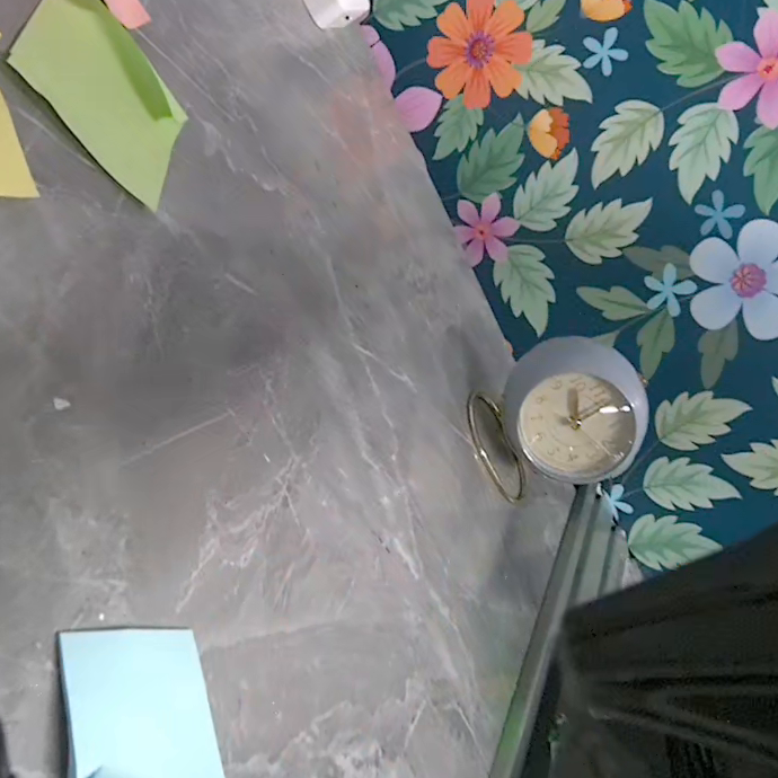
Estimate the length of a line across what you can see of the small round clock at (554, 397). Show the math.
Physical size ~ 8.8 cm
Endpoints: (541, 342), (574, 482)
Size in pixels = sqrt((574 - 541)**2 + (482 - 342)**2) = 144 px
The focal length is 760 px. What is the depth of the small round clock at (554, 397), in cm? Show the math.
Depth = focal length * physical size / size in pixels = 760 * 8.8 / 144 = 46.4 cm
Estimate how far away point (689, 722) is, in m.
0.120
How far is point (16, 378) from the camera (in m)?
0.224
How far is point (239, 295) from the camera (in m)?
0.335
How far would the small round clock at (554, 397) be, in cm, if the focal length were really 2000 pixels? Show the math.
Depth = focal length * physical size / size in pixels = 2000 * 8.8 / 144 = 122.2 cm
